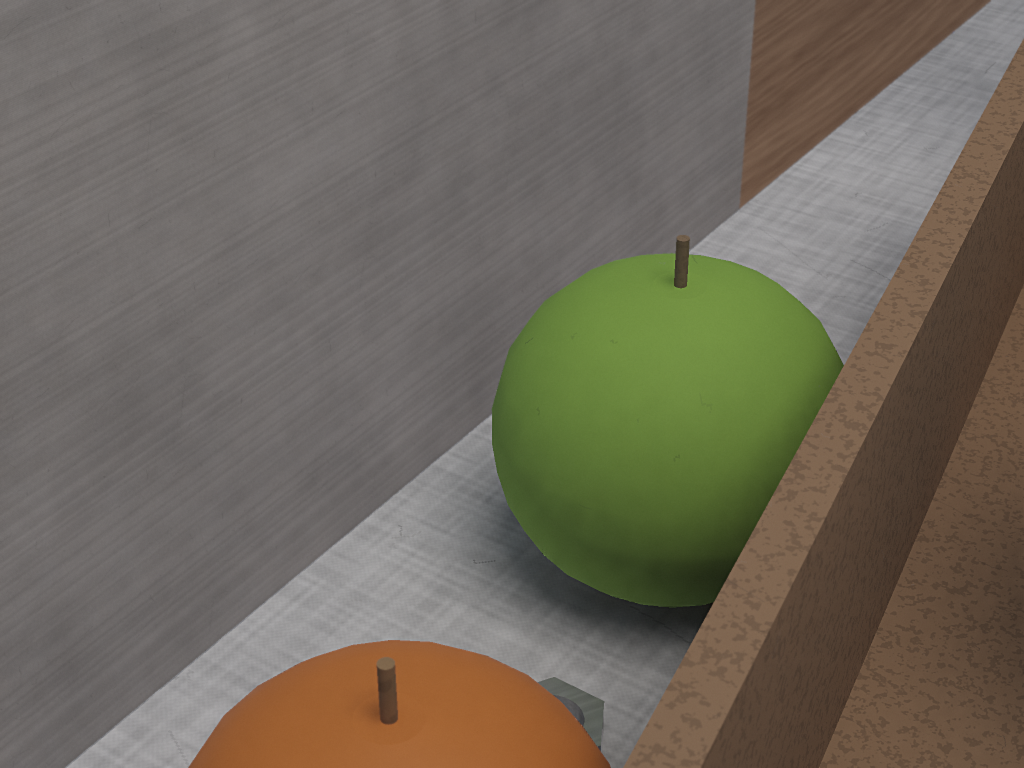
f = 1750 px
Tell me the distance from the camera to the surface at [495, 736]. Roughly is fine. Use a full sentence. In camera coordinates, the surface at [495, 736] has a depth of 240mm.
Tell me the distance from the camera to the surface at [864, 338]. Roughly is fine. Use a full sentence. In camera coordinates, the surface at [864, 338] has a depth of 301mm.
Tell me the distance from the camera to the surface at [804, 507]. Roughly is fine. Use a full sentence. In camera coordinates, the surface at [804, 507] has a depth of 262mm.
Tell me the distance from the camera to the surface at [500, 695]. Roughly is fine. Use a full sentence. In camera coordinates, the surface at [500, 695] has a depth of 248mm.
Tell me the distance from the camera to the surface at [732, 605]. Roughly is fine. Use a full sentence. In camera coordinates, the surface at [732, 605] has a depth of 244mm.
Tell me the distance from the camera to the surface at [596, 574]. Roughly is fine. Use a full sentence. In camera coordinates, the surface at [596, 574] has a depth of 333mm.
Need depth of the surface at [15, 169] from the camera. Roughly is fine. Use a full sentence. The surface at [15, 169] sits 527mm from the camera.
